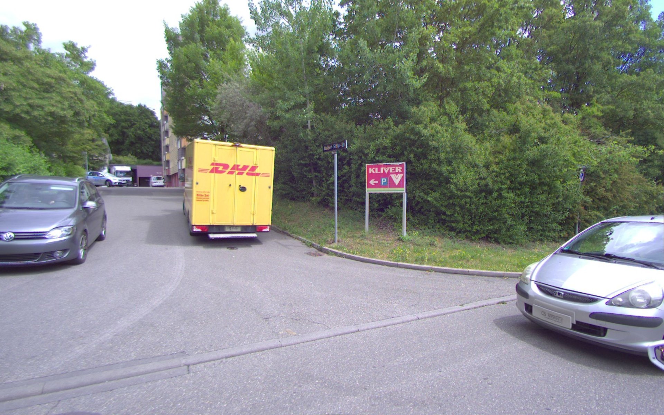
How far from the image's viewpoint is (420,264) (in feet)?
25.7

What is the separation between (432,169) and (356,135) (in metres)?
3.16

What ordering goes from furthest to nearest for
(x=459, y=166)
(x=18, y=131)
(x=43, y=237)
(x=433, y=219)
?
(x=18, y=131), (x=433, y=219), (x=459, y=166), (x=43, y=237)

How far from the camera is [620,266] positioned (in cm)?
392

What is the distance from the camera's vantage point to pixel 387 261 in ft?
26.4

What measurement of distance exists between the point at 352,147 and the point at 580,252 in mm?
7274

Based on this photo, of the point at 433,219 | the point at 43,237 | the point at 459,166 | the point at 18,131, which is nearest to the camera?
the point at 43,237

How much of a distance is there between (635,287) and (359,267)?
473 cm

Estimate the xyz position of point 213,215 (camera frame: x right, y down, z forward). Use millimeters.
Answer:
(-3076, 134, 8656)

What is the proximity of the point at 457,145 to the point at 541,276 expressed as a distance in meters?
6.16

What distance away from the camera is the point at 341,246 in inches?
359

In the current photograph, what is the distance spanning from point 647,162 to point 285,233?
16995 mm

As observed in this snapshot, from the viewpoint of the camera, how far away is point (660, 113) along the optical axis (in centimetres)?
1356

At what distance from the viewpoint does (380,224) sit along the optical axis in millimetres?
10869

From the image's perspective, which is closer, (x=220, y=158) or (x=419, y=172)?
(x=220, y=158)

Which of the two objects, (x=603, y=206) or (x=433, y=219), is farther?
(x=603, y=206)

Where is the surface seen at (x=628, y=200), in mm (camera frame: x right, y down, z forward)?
(12076, -369, 13963)

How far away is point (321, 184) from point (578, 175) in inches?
371

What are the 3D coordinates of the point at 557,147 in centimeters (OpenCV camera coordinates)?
(659, -178, 1007)

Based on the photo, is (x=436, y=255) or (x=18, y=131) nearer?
(x=436, y=255)

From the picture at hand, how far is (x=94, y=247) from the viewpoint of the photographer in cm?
798

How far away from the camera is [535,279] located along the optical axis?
4619 millimetres

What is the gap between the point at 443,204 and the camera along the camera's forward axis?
10.7 meters
